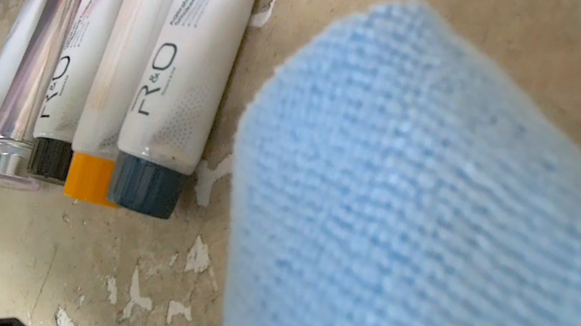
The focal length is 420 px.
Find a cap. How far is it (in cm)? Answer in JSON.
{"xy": [146, 184], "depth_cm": 16.0}
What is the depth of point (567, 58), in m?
0.103
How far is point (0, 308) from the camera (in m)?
0.285
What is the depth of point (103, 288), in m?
0.211
